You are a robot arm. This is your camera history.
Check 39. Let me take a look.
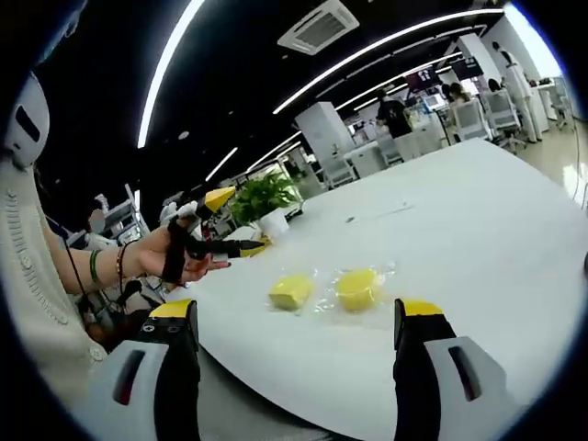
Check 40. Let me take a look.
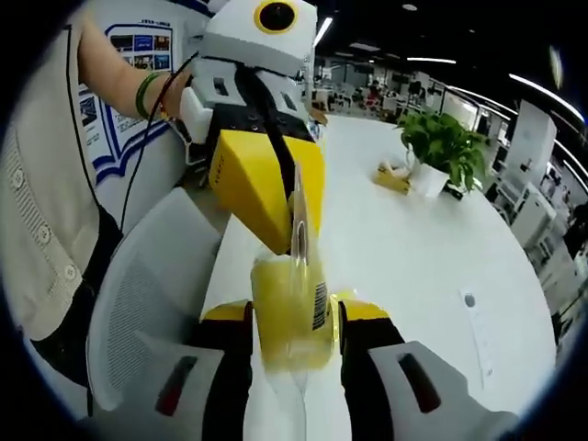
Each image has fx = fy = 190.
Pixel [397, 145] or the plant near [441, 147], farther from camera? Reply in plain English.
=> Of pixel [397, 145] and the plant near [441, 147], the one farther from the camera is pixel [397, 145].
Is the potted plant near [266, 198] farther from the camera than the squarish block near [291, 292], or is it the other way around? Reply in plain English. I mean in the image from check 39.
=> Given the potted plant near [266, 198] and the squarish block near [291, 292], the farther one from the lens is the potted plant.
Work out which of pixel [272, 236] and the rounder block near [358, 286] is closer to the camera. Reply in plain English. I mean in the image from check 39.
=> Comparing pixel [272, 236] with the rounder block near [358, 286], the nearer to the camera is the rounder block near [358, 286].
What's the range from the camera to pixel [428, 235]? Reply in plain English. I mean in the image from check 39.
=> Along the camera's viewing axis, pixel [428, 235] is 13.9 in out.
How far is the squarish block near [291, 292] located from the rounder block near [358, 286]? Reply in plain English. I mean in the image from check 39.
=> Going straight from the squarish block near [291, 292] to the rounder block near [358, 286] covers 6.0 in.
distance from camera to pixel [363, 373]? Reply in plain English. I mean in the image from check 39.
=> The range from the camera to pixel [363, 373] is 7.1 in.
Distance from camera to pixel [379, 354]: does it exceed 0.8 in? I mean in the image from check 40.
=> Yes
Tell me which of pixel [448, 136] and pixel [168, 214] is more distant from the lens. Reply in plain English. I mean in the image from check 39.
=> Of the two, pixel [448, 136] and pixel [168, 214], the farther is pixel [448, 136].
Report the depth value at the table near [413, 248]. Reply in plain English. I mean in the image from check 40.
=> The range from the camera to the table near [413, 248] is 17.0 in.
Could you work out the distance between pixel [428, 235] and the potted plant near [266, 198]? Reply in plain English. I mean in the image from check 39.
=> Measured in 3D, the distance from pixel [428, 235] to the potted plant near [266, 198] is 29.5 in.
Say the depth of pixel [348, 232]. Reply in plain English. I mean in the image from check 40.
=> From the look of it, pixel [348, 232] is 18.6 in from the camera.
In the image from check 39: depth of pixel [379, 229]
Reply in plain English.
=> Looking through the camera, pixel [379, 229] is about 20.2 in away.
